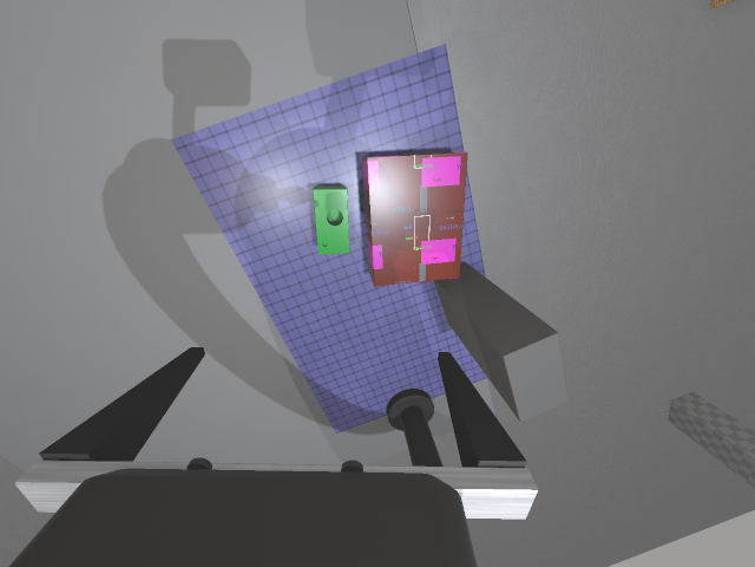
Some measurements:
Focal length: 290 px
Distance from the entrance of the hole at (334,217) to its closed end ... 2.4 centimeters
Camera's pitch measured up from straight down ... 25°
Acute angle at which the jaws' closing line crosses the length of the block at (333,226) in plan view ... 88°
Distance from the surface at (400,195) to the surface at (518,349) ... 21.5 centimeters
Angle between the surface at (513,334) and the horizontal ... 90°
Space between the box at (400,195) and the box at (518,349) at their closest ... 0.6 centimeters
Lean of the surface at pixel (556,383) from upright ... 90°
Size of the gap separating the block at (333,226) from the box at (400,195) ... 2.5 centimeters
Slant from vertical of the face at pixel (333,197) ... 90°
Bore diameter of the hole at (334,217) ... 2.0 centimeters
